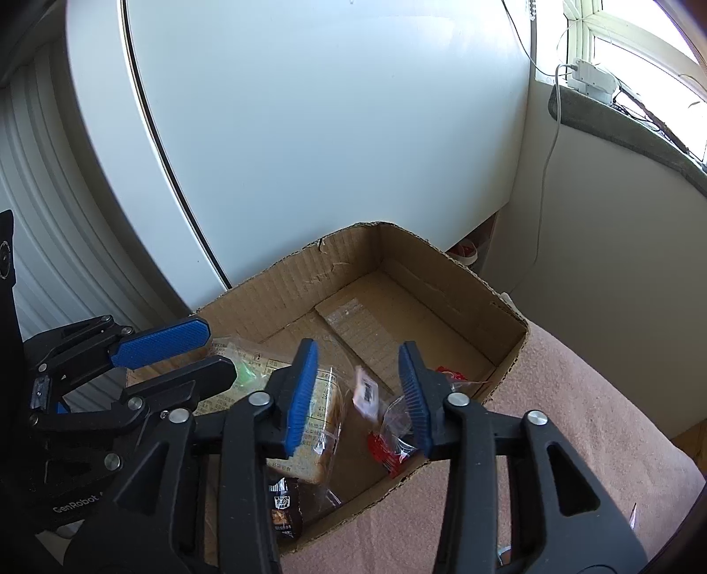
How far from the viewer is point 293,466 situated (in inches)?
5.05

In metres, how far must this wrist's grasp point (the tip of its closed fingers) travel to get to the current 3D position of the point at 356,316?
0.107

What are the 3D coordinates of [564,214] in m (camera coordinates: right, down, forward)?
(0.442, -0.138, 0.439)

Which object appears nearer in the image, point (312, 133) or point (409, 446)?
point (409, 446)

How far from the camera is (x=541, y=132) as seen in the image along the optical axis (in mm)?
399

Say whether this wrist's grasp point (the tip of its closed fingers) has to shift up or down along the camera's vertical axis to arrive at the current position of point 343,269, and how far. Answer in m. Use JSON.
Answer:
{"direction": "up", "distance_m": 0.047}

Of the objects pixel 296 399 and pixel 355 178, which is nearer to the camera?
pixel 296 399

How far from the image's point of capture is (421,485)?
14.1 centimetres

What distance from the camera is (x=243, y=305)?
20.5 centimetres

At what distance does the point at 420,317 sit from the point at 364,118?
186mm

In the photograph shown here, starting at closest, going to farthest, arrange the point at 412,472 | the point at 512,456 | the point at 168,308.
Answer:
the point at 512,456 < the point at 412,472 < the point at 168,308

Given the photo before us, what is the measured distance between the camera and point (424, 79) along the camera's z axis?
22.7 centimetres

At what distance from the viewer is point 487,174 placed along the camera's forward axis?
42.5 cm

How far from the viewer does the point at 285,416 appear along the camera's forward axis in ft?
0.234

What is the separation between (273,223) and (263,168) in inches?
1.99

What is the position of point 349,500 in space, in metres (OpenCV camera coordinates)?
(-0.004, 0.145, 0.136)

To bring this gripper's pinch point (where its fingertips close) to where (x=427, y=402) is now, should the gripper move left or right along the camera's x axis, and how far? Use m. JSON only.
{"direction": "right", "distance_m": 0.020}

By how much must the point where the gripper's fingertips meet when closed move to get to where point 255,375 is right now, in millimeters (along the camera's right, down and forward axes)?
(-66, 26, 33)

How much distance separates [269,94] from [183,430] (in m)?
0.200

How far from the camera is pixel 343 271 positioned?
25.2 cm

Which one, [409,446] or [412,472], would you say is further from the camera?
[409,446]

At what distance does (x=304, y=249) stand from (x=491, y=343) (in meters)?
0.166

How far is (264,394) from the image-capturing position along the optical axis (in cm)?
7.8

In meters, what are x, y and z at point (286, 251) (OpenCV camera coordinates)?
(-0.064, -0.027, 0.249)

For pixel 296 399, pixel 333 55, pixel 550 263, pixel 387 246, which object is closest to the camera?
pixel 296 399

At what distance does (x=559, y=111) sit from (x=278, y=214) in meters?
0.506

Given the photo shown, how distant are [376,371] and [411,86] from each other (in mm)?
272
